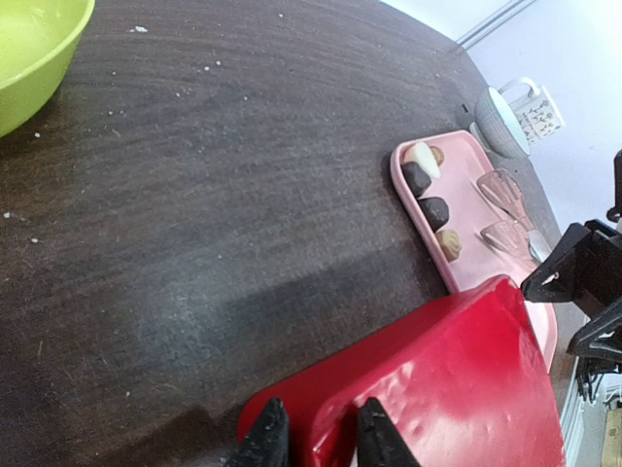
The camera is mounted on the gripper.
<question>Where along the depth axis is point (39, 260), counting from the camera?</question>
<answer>99 mm</answer>
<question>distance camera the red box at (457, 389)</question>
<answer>119 mm</answer>
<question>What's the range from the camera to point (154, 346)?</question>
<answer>118 mm</answer>
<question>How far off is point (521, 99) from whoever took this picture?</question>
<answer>466 mm</answer>
